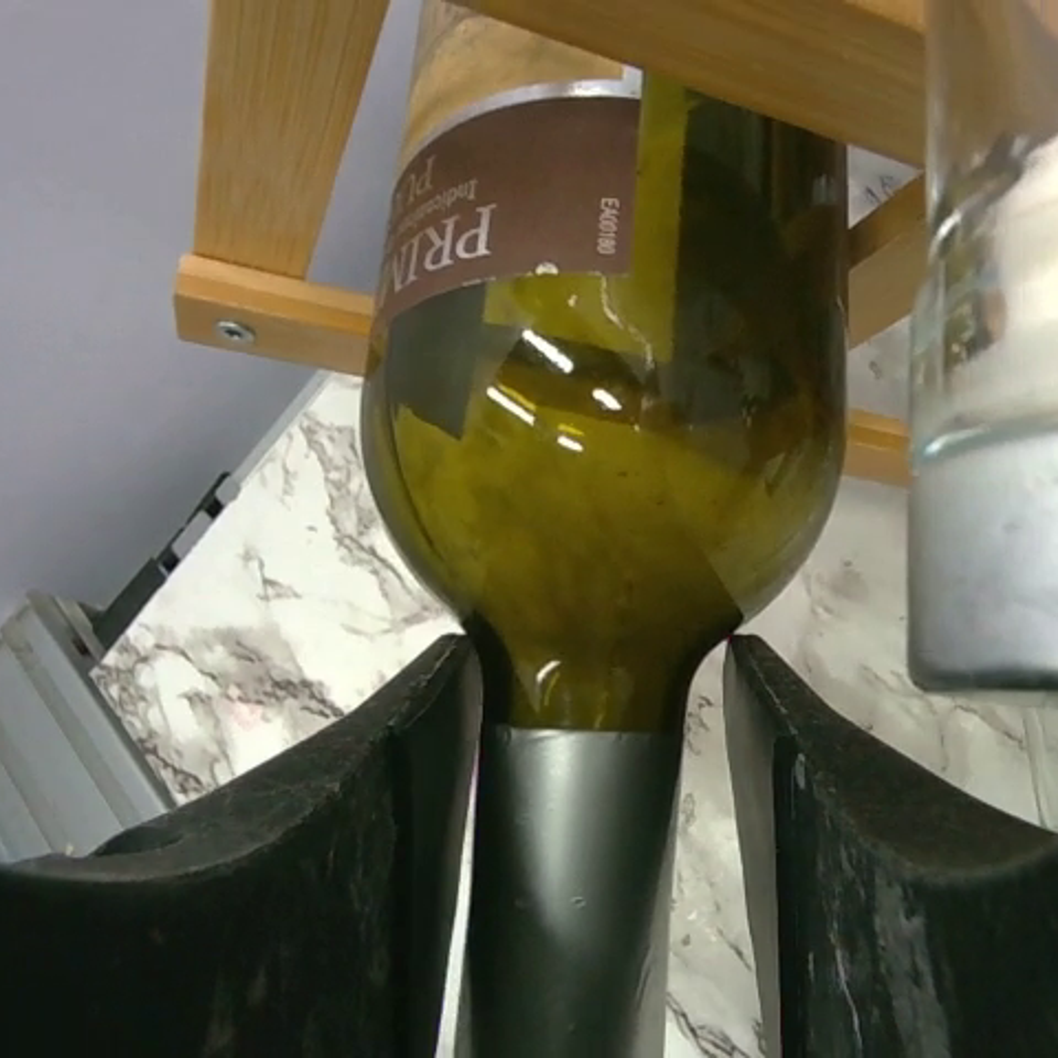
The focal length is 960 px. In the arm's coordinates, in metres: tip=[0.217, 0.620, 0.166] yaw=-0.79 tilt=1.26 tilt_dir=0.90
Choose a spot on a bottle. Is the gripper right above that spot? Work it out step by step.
Bottle: at (605, 408)
Going straight down, the gripper lands at: (606, 656)
Gap right in the picture ~ 0.018 m
Gap up in the picture ~ 0.017 m
Picture right, in the arm's axes = (cos(yaw), sin(yaw)) = (cos(-0.79), sin(-0.79)) = (0.704, -0.710)
Picture up, in the arm's axes = (-sin(yaw), cos(yaw)) = (0.710, 0.704)
Move = gap right * picture right + gap up * picture up = 0.018 * (0.704, -0.710) + 0.017 * (0.710, 0.704) = (0.025, -0.001) m
Target = tip + move = (0.217, 0.620) + (0.025, -0.001) = (0.242, 0.619) m
Distance to move = sqrt(0.025**2 + (-0.001)**2) = 0.025 m
Lined up (within 0.02 m)? 0.025 >= 0.02, so no
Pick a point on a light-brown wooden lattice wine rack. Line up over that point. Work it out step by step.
Light-brown wooden lattice wine rack: at (812, 60)
Going straight down, the gripper lands at: (606, 656)
Gap right in the picture ~ 0.046 m
Gap up in the picture ~ 0.050 m
Picture right, in the arm's axes = (cos(yaw), sin(yaw)) = (cos(-0.79), sin(-0.79)) = (0.704, -0.710)
Picture up, in the arm's axes = (-sin(yaw), cos(yaw)) = (0.710, 0.704)
Move = gap right * picture right + gap up * picture up = 0.046 * (0.704, -0.710) + 0.050 * (0.710, 0.704) = (0.068, 0.003) m
Target = tip + move = (0.217, 0.620) + (0.068, 0.003) = (0.285, 0.623) m
Distance to move = sqrt(0.068**2 + 0.003**2) = 0.068 m
Lined up already (within 0.02 m)? 0.068 >= 0.02, so no
